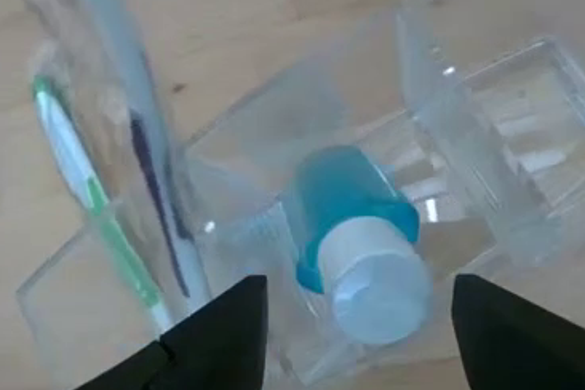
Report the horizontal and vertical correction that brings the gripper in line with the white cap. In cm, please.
Right 0.3 centimetres, up 0.6 centimetres.
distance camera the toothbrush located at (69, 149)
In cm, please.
24.1 centimetres.
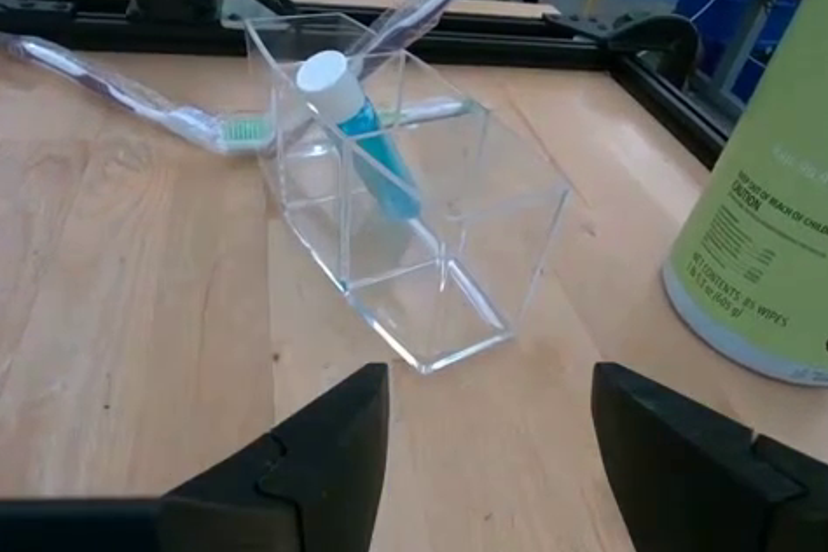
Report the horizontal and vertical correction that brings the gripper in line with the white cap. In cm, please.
Left 5.4 centimetres, up 5.2 centimetres.
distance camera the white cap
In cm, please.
23.3 centimetres.
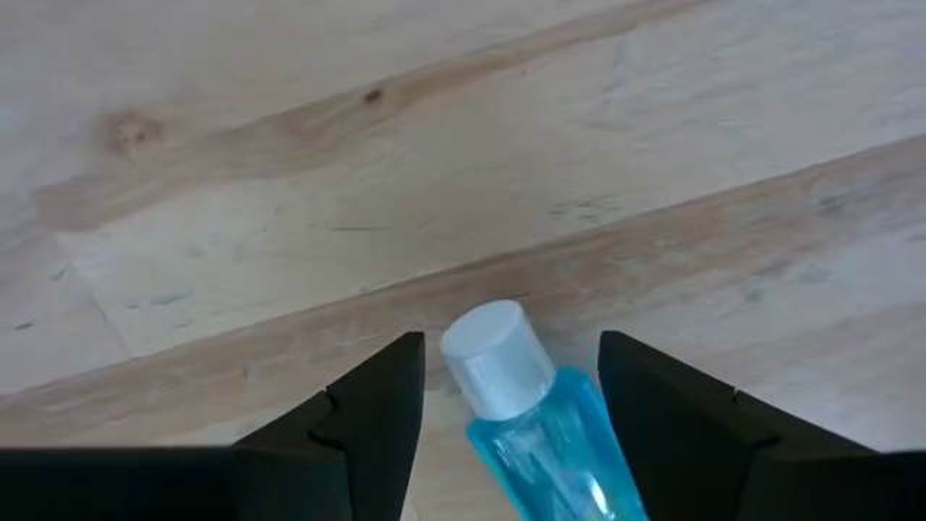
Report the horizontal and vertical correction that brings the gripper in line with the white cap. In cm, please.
Left 0.2 centimetres, down 0.7 centimetres.
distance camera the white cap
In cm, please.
11.6 centimetres.
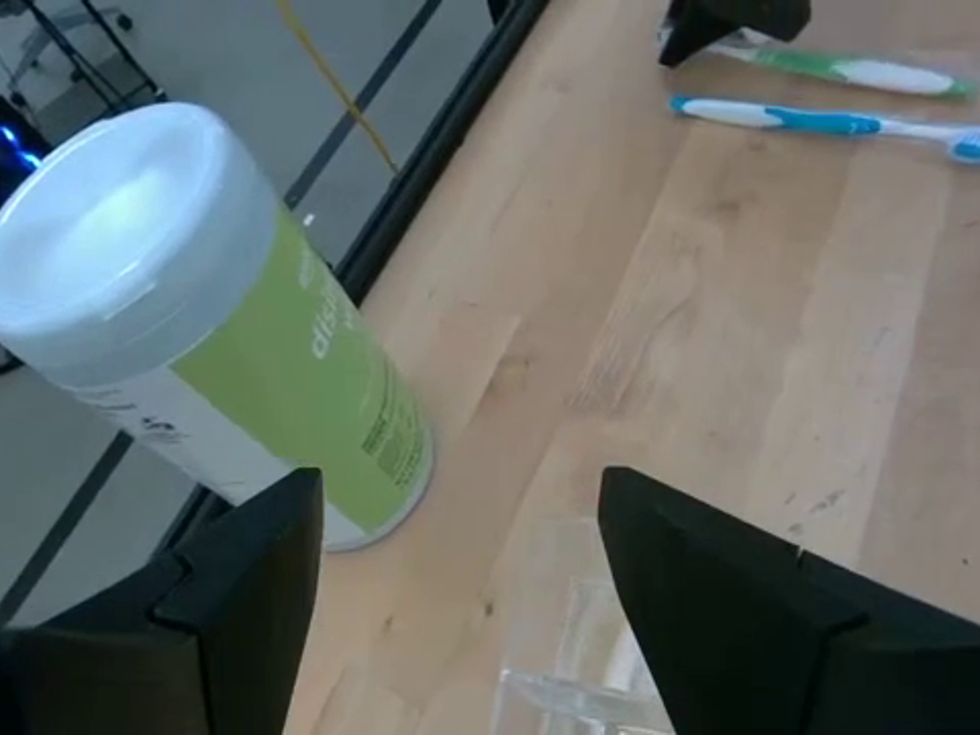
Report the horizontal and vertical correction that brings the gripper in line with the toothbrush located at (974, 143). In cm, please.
Right 28.3 centimetres, up 5.2 centimetres.
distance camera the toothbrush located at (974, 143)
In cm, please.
33.4 centimetres.
